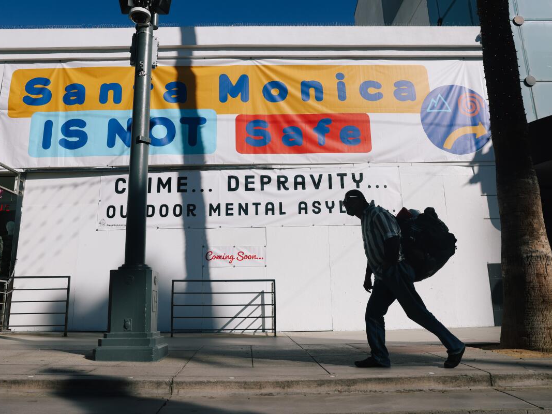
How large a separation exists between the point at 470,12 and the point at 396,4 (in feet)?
21.0

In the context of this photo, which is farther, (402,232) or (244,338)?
(244,338)

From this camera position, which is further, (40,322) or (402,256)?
(40,322)

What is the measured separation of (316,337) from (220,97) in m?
6.10

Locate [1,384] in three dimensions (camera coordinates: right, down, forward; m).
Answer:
(-2.53, 1.64, 4.11)

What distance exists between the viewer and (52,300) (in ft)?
29.7

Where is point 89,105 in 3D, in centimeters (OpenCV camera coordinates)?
(-456, -248, 1094)

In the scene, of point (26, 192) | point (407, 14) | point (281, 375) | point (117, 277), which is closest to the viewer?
point (281, 375)

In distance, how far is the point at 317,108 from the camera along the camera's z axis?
11095mm

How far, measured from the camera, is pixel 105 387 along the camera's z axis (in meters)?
4.16

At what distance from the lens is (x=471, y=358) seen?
5360mm

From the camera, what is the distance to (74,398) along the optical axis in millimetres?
3982

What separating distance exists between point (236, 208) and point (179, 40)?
4518 mm

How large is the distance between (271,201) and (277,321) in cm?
270

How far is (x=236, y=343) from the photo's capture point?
760 cm

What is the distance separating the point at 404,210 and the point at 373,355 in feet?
5.35

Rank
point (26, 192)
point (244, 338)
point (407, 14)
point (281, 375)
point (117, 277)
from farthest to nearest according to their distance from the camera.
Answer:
1. point (407, 14)
2. point (26, 192)
3. point (244, 338)
4. point (117, 277)
5. point (281, 375)

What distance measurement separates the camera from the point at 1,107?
35.4 ft

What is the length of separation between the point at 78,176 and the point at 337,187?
6.12 m

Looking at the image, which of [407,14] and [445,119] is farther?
[407,14]

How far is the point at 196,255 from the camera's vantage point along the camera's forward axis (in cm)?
1020

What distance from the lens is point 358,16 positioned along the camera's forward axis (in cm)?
2423

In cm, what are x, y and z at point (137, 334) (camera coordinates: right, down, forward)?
(-164, 150, 531)
